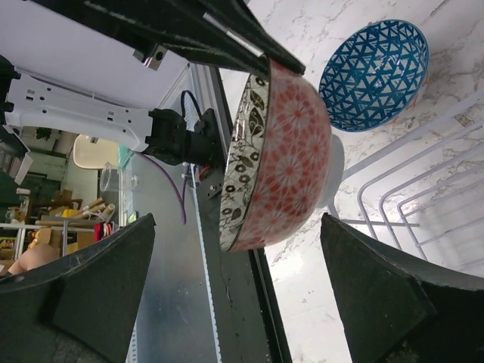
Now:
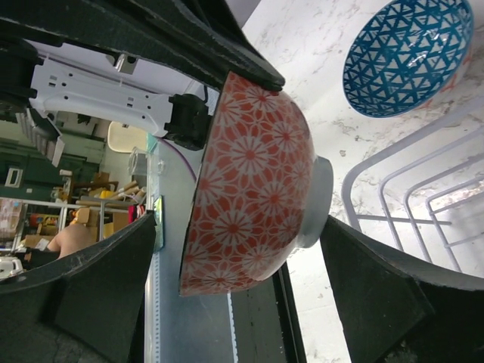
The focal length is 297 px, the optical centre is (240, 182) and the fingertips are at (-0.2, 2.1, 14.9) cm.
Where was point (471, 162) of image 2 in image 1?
[433, 171]
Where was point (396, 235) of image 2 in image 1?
[375, 237]
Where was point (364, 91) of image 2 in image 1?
[338, 108]
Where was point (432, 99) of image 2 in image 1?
[399, 116]
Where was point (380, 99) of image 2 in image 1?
[351, 115]
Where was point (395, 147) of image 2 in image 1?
[369, 159]
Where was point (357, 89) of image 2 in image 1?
[331, 106]
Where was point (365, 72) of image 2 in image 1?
[338, 91]
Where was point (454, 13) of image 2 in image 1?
[411, 42]
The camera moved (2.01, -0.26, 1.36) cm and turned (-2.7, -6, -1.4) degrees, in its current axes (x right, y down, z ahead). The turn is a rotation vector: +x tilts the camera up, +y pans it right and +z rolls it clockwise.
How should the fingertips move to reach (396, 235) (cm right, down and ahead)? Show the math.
Match in image 1: (375, 237)
Lens distortion: small
Without the rotation = (375, 237) rotated by (2.7, 6, 1.4) degrees = (412, 229)
Parallax in x = 412 - 396 = 16 px
Pixels from centre = 412 - 240 = 172 px
Depth = (focal length * move right - pixels from centre * move ahead) / parallax = (297 * 2.01 - 172 * 1.36) / 16 = (596.97 - 233.92) / 16 = 363.05 / 16 = 22.7 cm
Right of the camera = (x - centre x) * depth / focal length = (396 - 240) * 22.7 / 297 = 11.9 cm
Down from the camera = (y - centre y) * depth / focal length = (235 - 182) * 22.7 / 297 = 4.1 cm
From the fingertips = (right, down, depth) - fingertips = (11.9, 4.1, 22.7) - (-0.2, 2.1, 14.9) = (12.1, 2.0, 7.8) cm
Between the fingers? no
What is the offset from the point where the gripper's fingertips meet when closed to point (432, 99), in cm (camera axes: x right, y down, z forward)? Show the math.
Match in image 1: (399, 116)
Lens distortion: small, but the parallax is too slight for a reliable depth
Estimated depth ≈ 24.7 cm
Right of the camera ≈ 16.2 cm
Down from the camera ≈ -7.0 cm
From the fingertips = (right, down, depth) - fingertips = (16.2, -7.0, 24.7) - (-0.2, 2.1, 14.9) = (16.4, -9.1, 9.8) cm
Between the fingers? no
